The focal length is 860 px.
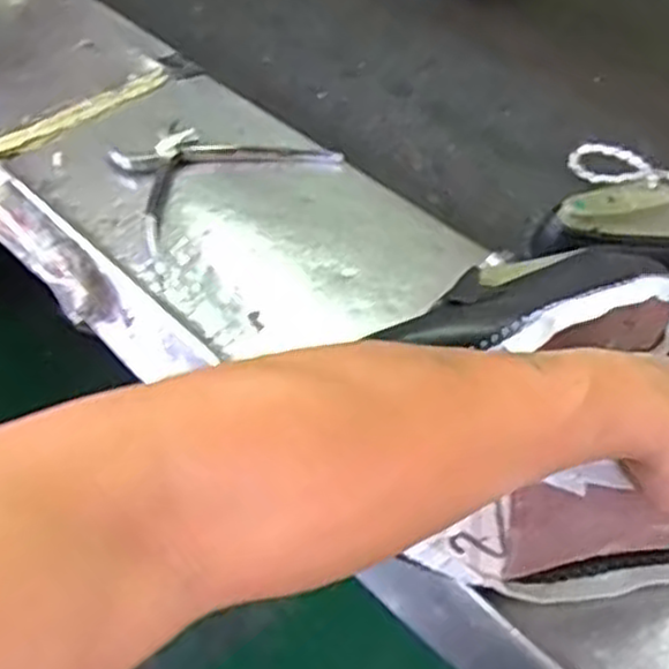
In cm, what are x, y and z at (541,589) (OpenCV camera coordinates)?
(10.8, 13.2, 45.6)

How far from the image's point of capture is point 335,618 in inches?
44.89

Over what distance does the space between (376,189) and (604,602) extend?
375mm

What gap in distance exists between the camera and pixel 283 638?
3.716 feet

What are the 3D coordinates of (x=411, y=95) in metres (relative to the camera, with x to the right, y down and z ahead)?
(0.079, -0.250, 0.877)

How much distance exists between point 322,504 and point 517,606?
19.9 centimetres

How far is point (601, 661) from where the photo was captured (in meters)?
0.438

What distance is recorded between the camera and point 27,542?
0.792 ft

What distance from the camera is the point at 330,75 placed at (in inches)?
35.12

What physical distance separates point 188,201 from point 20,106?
0.881ft

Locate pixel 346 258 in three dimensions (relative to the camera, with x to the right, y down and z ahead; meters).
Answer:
(0.009, -0.058, 0.636)

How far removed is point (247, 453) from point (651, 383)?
18.5 centimetres

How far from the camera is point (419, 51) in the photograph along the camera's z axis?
3.110 ft

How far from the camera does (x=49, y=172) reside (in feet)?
2.329

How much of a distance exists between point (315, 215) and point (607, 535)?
1.098 ft

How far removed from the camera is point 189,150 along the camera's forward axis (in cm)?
72.0

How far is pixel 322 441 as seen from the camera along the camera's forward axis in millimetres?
298

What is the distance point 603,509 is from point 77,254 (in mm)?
413
